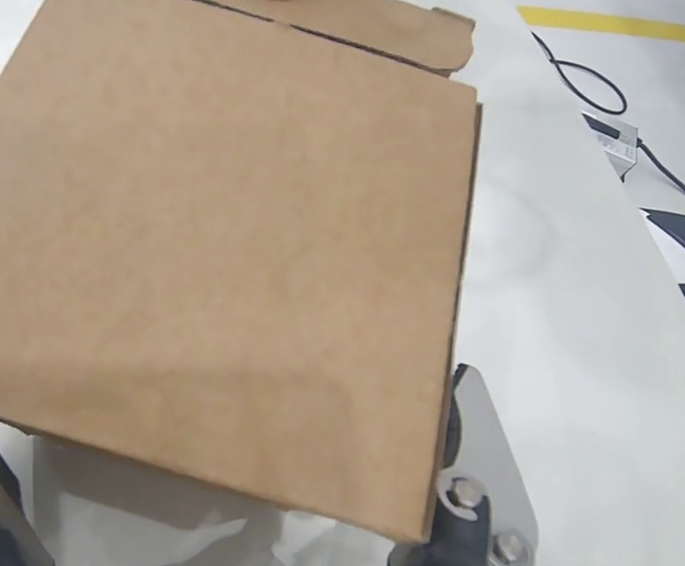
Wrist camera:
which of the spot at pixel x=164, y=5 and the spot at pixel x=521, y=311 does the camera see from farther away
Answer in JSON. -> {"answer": "spot at pixel x=521, y=311"}
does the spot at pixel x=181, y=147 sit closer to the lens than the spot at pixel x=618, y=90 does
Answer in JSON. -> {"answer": true}
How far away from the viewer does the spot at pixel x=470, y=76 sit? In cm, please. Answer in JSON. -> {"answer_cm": 27}
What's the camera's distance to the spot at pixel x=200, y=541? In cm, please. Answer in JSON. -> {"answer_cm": 11}
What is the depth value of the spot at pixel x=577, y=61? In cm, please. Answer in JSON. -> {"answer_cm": 156}
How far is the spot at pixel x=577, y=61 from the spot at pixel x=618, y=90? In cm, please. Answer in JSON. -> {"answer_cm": 14}
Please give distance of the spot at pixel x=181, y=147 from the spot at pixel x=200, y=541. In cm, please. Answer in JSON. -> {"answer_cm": 10}
